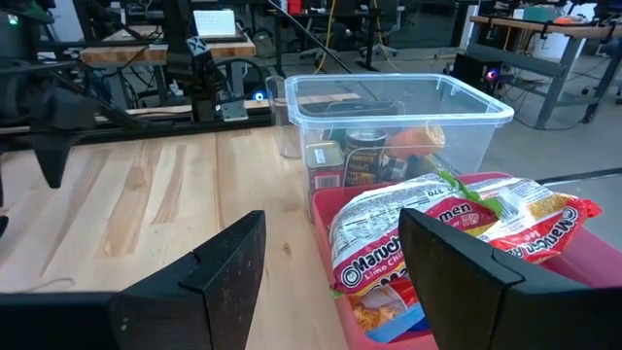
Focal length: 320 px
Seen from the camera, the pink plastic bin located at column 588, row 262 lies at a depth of 12.6 inches.
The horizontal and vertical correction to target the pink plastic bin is 10.7 inches to the right and 5.5 inches down.
